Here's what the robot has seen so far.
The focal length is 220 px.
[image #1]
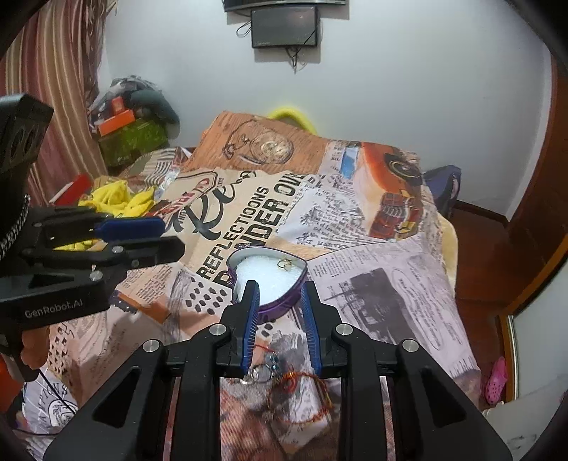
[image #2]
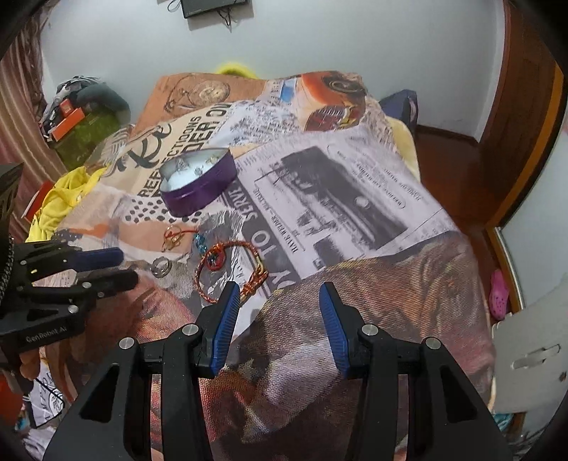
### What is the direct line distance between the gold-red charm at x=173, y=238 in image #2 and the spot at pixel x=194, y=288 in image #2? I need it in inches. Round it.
3 inches

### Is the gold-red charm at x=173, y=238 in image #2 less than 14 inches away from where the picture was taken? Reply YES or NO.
YES

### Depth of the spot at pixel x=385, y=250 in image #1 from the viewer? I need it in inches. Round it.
13 inches

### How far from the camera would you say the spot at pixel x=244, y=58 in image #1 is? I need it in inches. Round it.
42 inches

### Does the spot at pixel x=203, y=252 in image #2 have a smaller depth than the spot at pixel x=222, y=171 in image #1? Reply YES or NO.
YES

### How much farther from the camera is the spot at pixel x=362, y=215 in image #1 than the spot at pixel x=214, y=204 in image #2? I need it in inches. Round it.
6 inches

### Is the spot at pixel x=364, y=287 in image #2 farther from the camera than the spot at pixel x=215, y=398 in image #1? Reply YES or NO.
YES

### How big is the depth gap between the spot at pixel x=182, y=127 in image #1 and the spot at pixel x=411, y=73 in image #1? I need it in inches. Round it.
26 inches

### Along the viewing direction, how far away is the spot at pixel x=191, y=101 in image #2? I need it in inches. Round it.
21 inches

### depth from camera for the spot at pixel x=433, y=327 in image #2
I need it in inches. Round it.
5 inches

